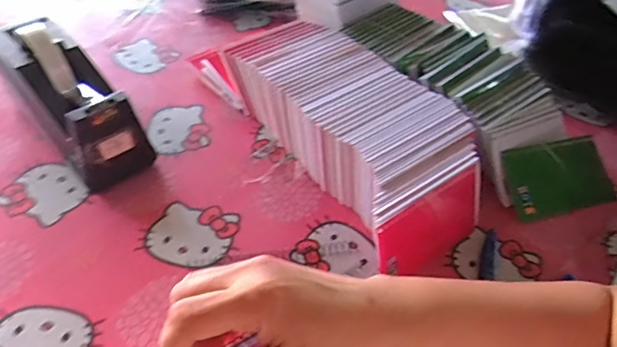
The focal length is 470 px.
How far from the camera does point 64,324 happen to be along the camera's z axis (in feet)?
1.259

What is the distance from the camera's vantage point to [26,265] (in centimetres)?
41.7

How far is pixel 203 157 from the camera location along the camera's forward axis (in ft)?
1.722

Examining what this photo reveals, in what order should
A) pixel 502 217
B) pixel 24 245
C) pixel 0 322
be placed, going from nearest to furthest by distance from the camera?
1. pixel 0 322
2. pixel 24 245
3. pixel 502 217

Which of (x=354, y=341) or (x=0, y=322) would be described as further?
(x=0, y=322)

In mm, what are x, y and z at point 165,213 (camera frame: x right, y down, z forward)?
(-142, 40, 466)

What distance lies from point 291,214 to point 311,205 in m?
0.024

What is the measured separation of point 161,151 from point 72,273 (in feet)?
0.536

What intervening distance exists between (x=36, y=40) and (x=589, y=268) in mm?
578

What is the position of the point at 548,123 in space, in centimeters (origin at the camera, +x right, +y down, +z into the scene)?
(27.4, -5.7, 53.8)

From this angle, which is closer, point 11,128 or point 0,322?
point 0,322

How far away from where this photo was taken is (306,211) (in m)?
0.479

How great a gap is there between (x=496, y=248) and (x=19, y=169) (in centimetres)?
49.8

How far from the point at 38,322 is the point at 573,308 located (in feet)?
1.334

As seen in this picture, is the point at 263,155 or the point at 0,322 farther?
the point at 263,155

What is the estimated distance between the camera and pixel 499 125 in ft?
1.655

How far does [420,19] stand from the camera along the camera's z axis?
64.5cm

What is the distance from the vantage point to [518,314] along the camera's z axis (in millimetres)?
305

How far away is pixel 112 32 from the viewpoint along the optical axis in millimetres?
669

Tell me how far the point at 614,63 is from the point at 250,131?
0.515 metres

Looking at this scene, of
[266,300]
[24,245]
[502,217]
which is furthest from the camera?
[502,217]

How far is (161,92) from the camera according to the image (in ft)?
1.969

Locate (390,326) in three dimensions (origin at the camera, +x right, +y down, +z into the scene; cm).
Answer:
(4.4, 8.3, 25.4)
